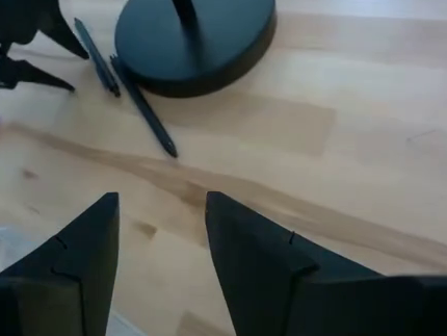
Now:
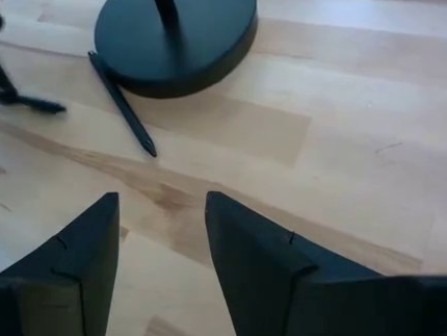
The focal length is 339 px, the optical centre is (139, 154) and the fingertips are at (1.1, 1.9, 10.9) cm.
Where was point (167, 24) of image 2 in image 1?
[186, 24]
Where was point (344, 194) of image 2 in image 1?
[375, 184]
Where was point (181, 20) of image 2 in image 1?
[199, 20]
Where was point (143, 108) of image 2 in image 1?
[164, 108]
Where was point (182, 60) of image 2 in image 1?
[202, 59]
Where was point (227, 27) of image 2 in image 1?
[245, 24]
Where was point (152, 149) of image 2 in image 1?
[172, 148]
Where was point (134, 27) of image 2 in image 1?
[153, 28]
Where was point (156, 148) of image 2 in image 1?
[177, 147]
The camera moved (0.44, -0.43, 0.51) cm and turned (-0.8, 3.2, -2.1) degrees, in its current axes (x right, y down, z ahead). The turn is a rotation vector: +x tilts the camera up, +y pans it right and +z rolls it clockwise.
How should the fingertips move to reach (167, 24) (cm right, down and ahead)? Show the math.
Same point in image 1: (186, 24)
Lens distortion: small
With the camera's turn undone = (186, 24) rotated by (0.8, -3.2, 2.1) degrees = (172, 21)
Parallax in x = 172 − 167 = 5 px, too small to triangulate
Depth by eye ≈ 30.8 cm
Right of the camera = (x − centre x) × depth / focal length = (167 − 139) × 30.8 / 339 = 2.5 cm
Down from the camera = (y − centre y) × depth / focal length = (24 − 154) × 30.8 / 339 = -11.8 cm
From the fingertips = (right, down, depth) − fingertips = (2.5, -11.8, 30.8) − (1.1, 1.9, 10.9) = (1.4, -13.7, 19.9) cm
If I closed now, would that point be between the fingertips? no
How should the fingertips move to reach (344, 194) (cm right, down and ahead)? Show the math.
Same point in image 1: (375, 184)
Lens distortion: small
With the camera's turn undone = (375, 184) rotated by (0.8, -3.2, 2.1) degrees = (347, 186)
Parallax in y = 186 − 194 = -8 px, too small to triangulate
Depth by eye ≈ 22.7 cm
Right of the camera ≈ 13.9 cm
Down from the camera ≈ 2.6 cm
From the fingertips = (right, down, depth) − fingertips = (13.9, 2.6, 22.7) − (1.1, 1.9, 10.9) = (12.8, 0.7, 11.8) cm
If I closed now, would that point be between the fingertips? no
